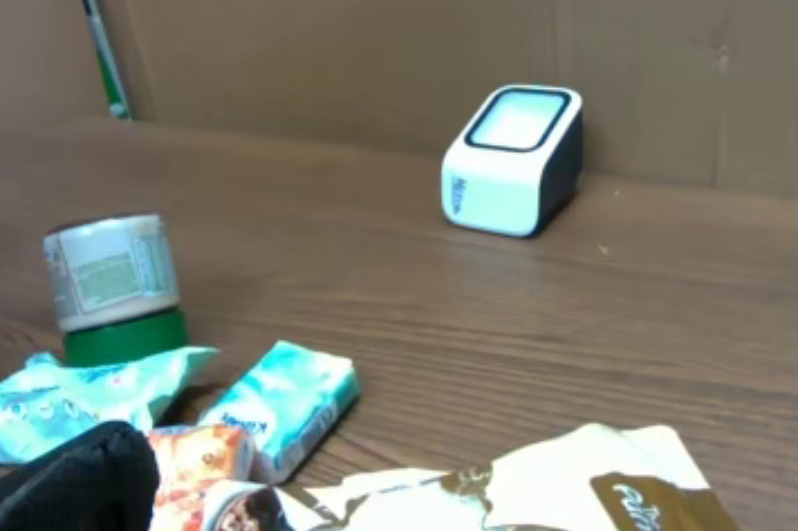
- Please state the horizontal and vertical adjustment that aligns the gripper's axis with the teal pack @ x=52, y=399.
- 24.2 cm left, 18.6 cm down
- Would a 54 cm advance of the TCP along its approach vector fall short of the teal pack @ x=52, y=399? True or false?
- False
